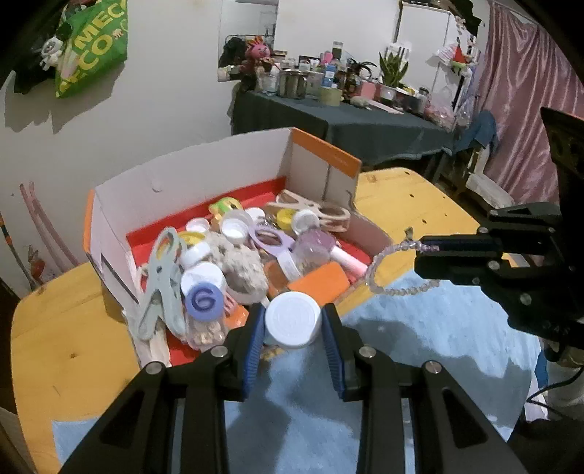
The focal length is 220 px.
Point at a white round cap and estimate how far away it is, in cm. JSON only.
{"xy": [292, 315], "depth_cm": 11.4}
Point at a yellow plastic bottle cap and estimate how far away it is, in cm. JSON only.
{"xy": [284, 216], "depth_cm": 27.2}
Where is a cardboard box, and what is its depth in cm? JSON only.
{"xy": [171, 190], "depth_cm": 23.9}
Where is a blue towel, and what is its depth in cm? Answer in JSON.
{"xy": [303, 430], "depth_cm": 14.7}
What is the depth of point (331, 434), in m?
0.145
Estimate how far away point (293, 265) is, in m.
0.194
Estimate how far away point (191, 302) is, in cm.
15.3
